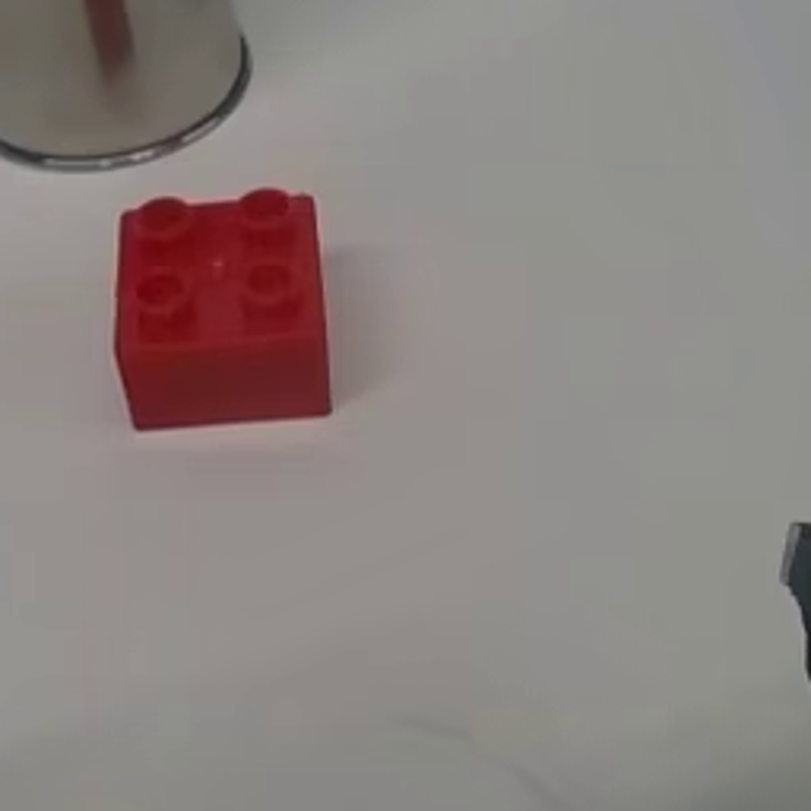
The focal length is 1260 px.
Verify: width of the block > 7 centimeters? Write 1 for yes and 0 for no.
0
